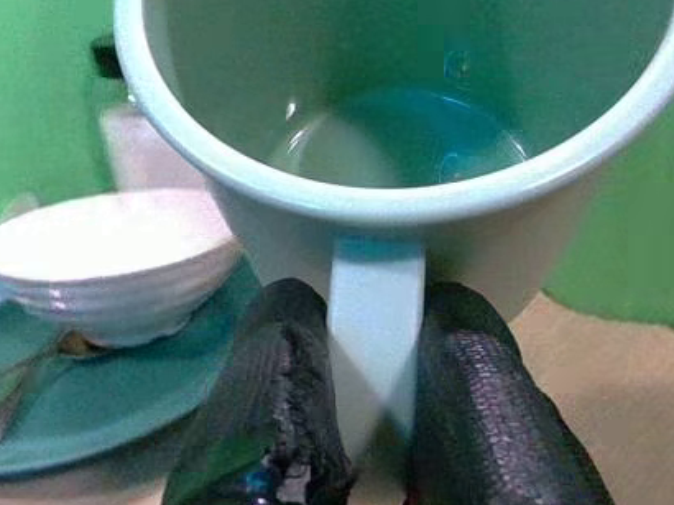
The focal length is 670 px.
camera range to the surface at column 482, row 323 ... 3.0 inches
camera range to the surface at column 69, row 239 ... 16.4 inches
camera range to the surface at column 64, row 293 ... 12.0 inches
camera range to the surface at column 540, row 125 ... 5.8 inches
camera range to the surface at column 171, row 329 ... 14.5 inches
